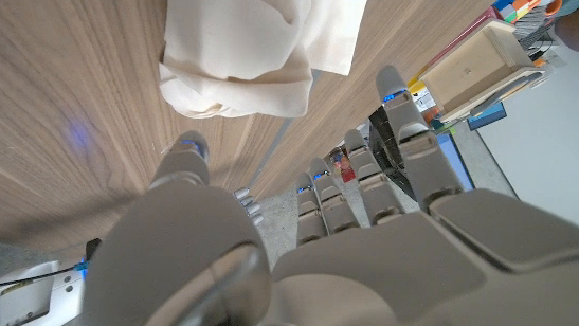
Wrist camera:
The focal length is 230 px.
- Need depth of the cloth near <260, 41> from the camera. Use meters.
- ~0.161 meters
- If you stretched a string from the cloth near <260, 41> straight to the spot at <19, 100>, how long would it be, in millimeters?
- ~202 millimeters
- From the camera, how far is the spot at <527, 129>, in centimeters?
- ~168.5 centimeters
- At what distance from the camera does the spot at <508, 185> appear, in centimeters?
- ~182.2 centimeters
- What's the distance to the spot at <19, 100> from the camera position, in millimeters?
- ~186 millimeters
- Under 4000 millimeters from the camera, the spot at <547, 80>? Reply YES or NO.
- YES
